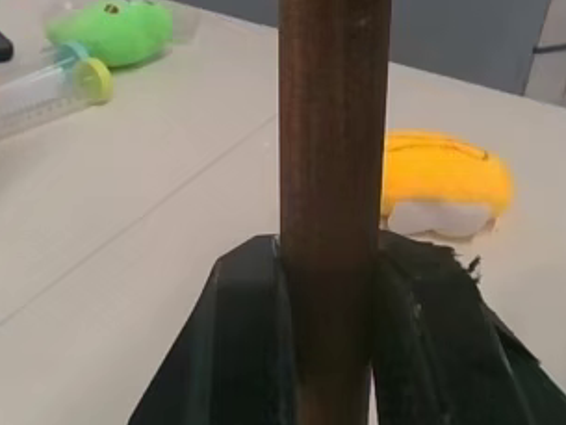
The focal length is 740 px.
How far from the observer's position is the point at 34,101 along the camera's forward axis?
1.613 ft

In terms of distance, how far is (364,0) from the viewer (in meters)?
0.075

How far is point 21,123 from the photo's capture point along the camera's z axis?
0.476 metres

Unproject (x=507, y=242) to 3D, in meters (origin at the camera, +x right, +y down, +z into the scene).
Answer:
(0.131, 0.017, 0.433)

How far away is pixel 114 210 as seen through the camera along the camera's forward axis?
0.417 meters

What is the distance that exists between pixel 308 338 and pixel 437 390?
0.086 ft

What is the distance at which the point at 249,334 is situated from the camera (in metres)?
0.074

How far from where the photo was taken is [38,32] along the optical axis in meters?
0.624

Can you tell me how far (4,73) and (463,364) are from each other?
50.0cm

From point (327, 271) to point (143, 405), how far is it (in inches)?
1.10

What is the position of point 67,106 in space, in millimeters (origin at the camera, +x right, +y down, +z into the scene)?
(-150, -74, 505)

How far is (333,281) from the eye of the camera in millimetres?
87

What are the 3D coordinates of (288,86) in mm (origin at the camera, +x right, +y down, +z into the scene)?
(1, -14, 80)

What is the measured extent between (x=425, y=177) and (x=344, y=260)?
0.330 meters

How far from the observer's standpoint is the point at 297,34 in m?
0.077

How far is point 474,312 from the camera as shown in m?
0.077
